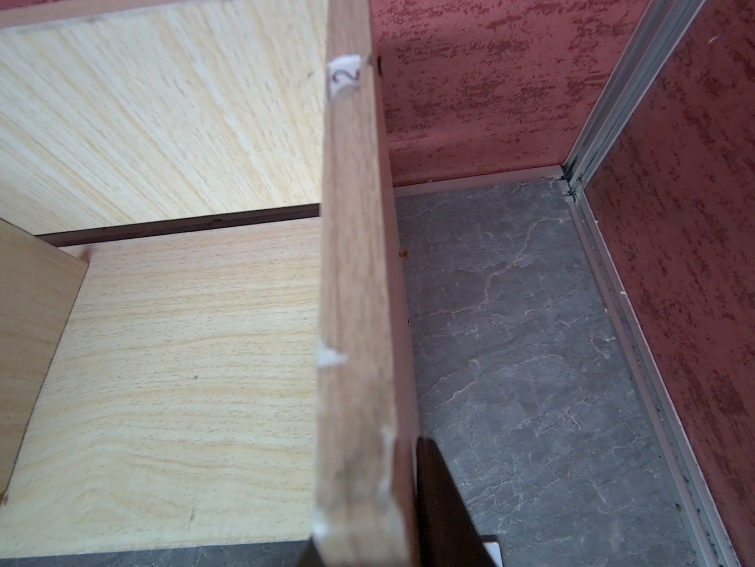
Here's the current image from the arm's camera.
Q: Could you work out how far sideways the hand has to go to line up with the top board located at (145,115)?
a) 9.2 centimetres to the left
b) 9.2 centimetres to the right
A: a)
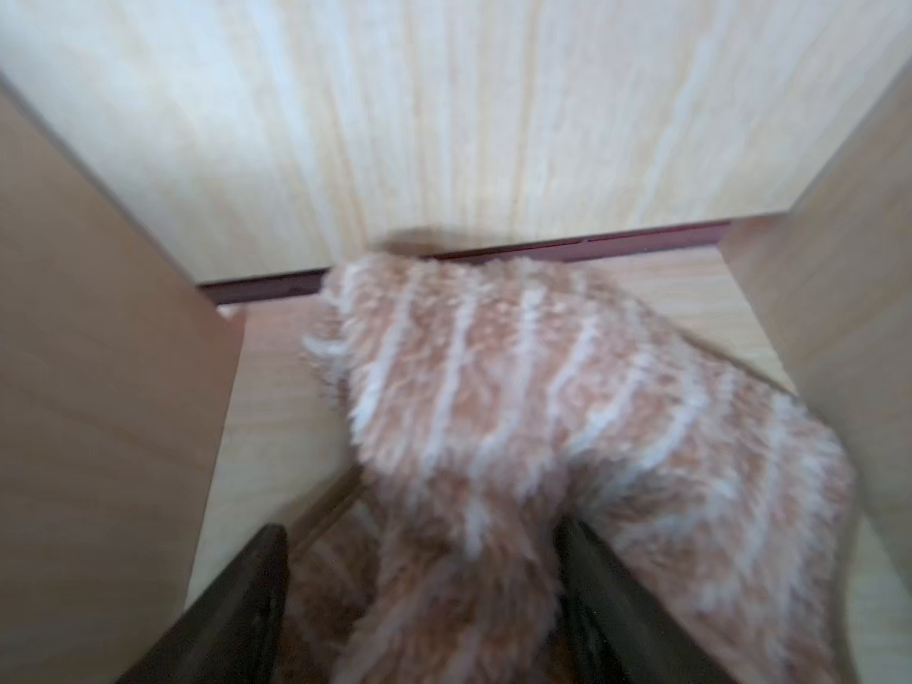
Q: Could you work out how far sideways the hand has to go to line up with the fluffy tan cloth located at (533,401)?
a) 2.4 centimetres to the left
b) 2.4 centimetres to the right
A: b)
